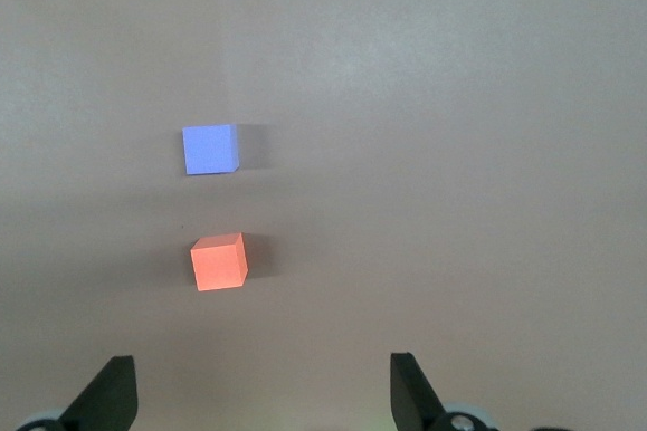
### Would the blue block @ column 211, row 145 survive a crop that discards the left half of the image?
no

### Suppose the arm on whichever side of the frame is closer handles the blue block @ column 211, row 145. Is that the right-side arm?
no

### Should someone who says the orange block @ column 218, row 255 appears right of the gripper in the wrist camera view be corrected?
yes

